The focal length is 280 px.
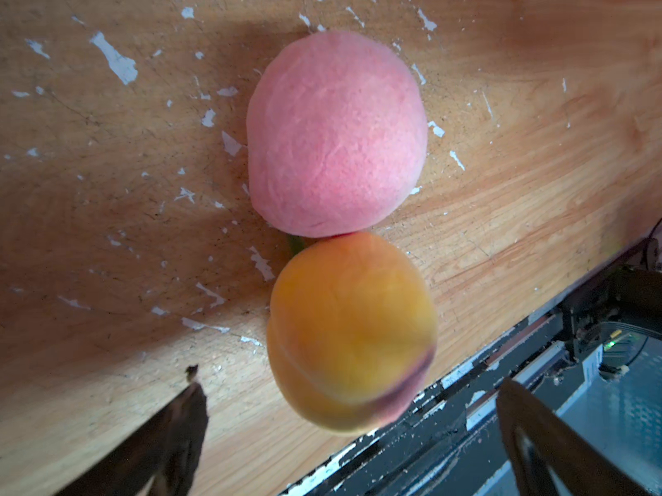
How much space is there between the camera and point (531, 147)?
9.11 inches

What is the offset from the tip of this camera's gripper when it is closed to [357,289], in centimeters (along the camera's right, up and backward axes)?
(0.6, 3.4, -0.4)

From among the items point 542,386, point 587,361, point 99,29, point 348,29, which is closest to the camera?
point 99,29

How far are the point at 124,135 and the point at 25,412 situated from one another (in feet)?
0.382

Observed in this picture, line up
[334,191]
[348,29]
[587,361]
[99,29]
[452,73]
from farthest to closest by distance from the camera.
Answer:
[587,361]
[452,73]
[348,29]
[99,29]
[334,191]

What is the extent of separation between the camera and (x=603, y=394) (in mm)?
332

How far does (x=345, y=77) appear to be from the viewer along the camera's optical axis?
8.6 centimetres

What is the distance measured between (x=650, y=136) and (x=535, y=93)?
0.230 meters

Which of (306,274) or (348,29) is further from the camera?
(348,29)

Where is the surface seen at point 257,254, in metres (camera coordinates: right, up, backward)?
(-0.039, -0.003, -0.152)

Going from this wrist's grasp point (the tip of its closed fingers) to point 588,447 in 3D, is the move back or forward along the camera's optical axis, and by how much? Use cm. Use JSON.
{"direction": "back", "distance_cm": 3.8}

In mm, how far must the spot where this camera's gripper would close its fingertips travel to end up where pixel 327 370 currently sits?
10

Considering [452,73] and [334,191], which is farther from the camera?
[452,73]

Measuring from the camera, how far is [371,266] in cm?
10.5

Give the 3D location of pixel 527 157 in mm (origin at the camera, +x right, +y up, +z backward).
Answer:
(170, 73, -231)

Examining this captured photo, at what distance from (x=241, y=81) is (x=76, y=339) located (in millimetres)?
134

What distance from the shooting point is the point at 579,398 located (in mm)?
309

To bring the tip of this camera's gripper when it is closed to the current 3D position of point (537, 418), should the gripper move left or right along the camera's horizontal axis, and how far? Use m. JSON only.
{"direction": "right", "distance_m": 0.048}

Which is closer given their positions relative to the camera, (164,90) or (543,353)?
(164,90)

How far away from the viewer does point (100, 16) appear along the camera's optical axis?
0.116 m

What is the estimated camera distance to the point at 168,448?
7.4 cm

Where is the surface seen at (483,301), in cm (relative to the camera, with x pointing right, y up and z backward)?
(12.7, -4.1, -22.7)

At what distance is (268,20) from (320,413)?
174mm

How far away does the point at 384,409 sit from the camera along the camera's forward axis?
110mm

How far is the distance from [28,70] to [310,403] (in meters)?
0.162

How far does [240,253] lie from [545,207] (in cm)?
26.6

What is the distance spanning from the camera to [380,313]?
9.8 centimetres
